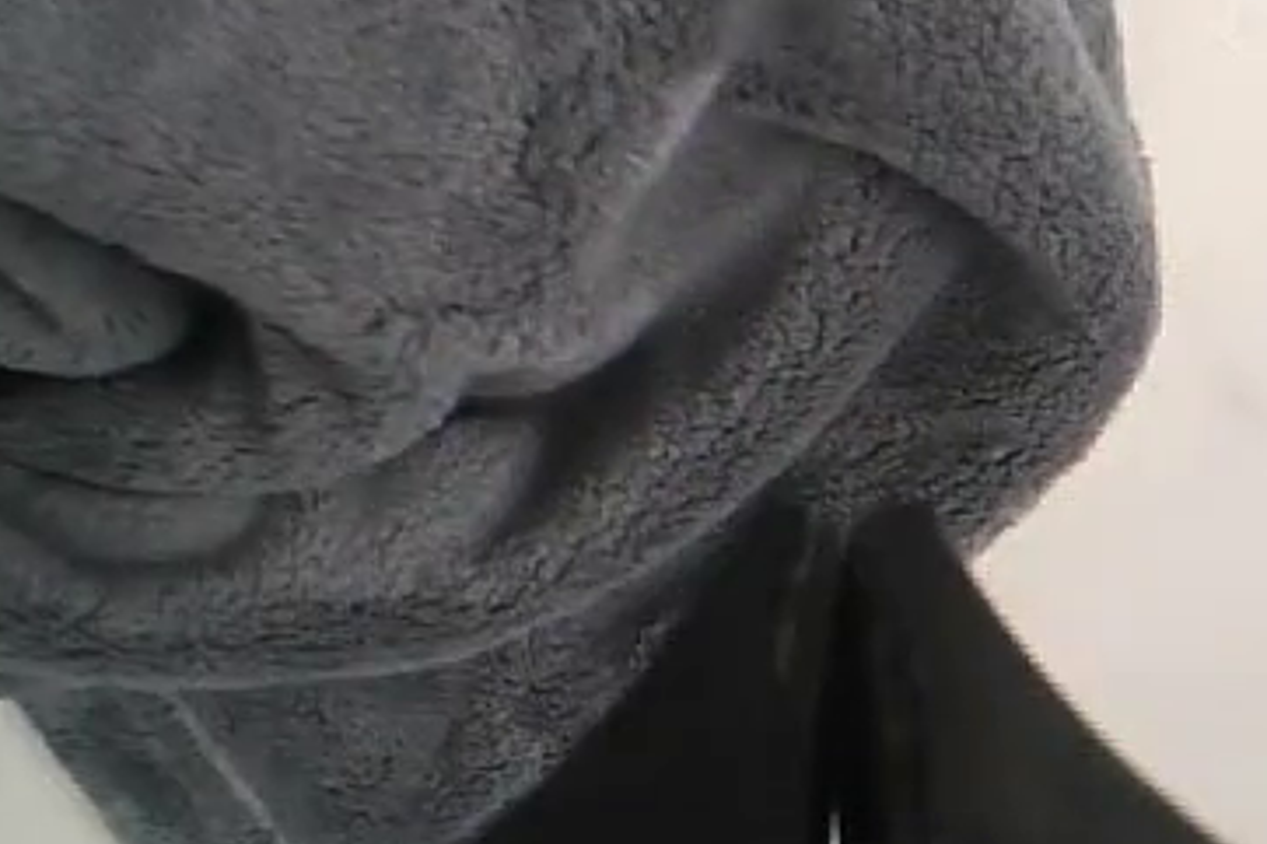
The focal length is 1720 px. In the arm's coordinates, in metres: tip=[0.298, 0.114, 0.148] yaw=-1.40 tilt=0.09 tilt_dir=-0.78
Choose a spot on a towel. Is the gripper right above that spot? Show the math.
Towel: at (407, 33)
Going straight down, the gripper lands at: (755, 221)
Error right in the image: about -0.039 m
Error up in the image: about 0.033 m
Image right, in the arm's axes = (cos(yaw), sin(yaw)) = (cos(-1.40), sin(-1.40)) = (0.170, -0.985)
Image up, in the arm's axes = (-sin(yaw), cos(yaw)) = (0.985, 0.170)
Move = error right * image right + error up * image up = -0.039 * (0.170, -0.985) + 0.033 * (0.985, 0.170) = (0.026, 0.044) m
Goal = tip + move = (0.298, 0.114) + (0.026, 0.044) = (0.324, 0.158) m
Distance to move = sqrt(0.026^2 + 0.044^2) = 0.051 m
Lined up (within 0.02 m)? 0.051 >= 0.02, so no
